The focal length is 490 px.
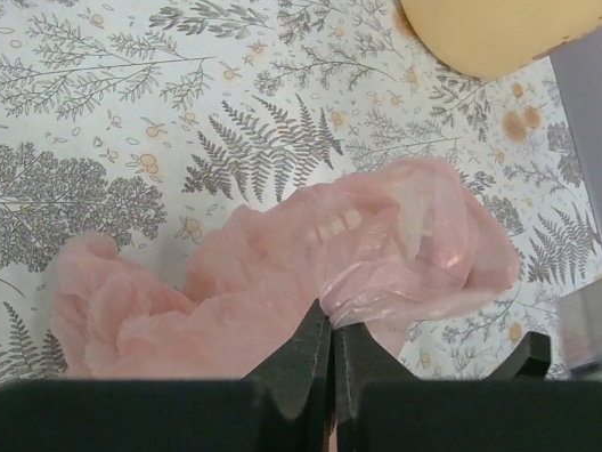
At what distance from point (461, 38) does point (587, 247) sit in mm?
313

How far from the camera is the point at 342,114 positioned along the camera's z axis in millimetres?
478

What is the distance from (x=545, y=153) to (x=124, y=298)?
0.527 meters

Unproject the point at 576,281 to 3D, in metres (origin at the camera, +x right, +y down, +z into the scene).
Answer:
(0.340, 0.068, 0.573)

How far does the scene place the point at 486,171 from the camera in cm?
54.6

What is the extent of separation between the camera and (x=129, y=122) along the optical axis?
15.40 inches

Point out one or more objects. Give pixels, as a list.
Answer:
- pink bag [314,255]

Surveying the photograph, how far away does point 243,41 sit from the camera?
1.473 ft

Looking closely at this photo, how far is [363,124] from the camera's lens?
1.594 feet

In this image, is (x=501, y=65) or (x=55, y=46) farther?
(x=501, y=65)

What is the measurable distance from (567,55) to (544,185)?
0.225 m

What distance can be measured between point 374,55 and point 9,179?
13.82 inches

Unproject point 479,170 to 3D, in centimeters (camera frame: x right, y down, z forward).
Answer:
(20.3, -6.3, 54.1)

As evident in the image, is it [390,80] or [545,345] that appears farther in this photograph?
[390,80]

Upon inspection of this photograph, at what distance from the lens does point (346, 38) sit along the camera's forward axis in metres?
0.501

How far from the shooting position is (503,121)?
57.7cm

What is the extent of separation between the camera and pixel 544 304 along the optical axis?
1.775 ft

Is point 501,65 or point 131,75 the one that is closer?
point 131,75
